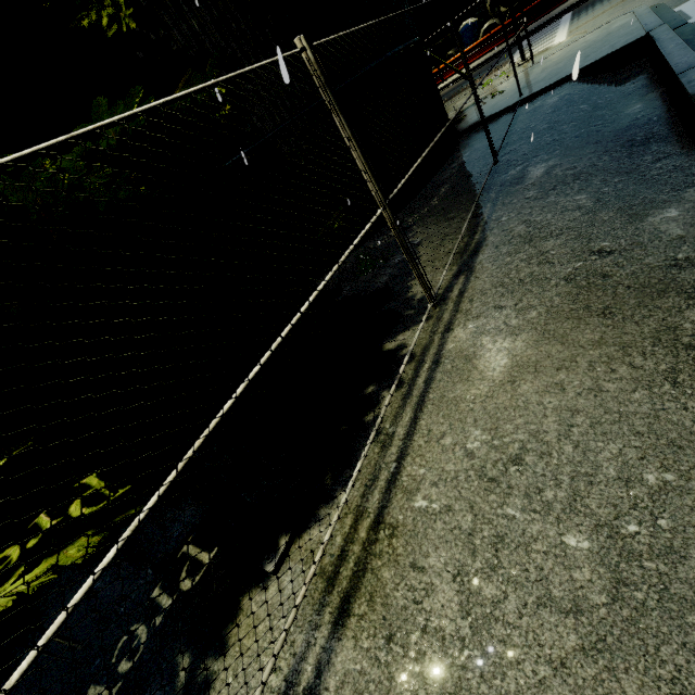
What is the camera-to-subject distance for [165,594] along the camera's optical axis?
3396 millimetres

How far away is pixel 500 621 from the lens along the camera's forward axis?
2.15m

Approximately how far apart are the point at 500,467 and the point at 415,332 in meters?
2.14

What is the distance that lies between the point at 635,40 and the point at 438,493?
12319mm

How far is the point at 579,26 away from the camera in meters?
16.1

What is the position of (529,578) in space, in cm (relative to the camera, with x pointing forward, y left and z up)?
(225, -118, -150)

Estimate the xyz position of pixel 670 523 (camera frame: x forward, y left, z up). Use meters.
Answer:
(2.11, -1.96, -1.07)

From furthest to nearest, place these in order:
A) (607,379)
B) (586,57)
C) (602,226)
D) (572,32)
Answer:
(572,32) > (586,57) > (602,226) > (607,379)

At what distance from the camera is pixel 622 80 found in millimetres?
8266

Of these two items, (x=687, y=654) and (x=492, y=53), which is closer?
(x=687, y=654)

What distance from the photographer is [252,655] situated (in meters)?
2.52

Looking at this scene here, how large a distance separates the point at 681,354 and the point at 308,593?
11.1 ft

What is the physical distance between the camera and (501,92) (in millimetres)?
12633

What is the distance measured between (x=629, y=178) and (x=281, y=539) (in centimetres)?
642

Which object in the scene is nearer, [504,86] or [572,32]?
[504,86]

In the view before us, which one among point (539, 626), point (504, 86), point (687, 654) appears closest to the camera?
point (687, 654)

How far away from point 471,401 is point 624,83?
9811 mm

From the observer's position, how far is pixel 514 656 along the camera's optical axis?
78.7 inches

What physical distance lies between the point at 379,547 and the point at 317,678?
0.84m

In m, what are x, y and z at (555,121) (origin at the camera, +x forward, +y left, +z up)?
(7.68, -4.59, 5.00)

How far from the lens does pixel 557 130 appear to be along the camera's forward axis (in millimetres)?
7152

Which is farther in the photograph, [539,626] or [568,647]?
[539,626]

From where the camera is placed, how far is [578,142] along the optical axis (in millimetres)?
6309
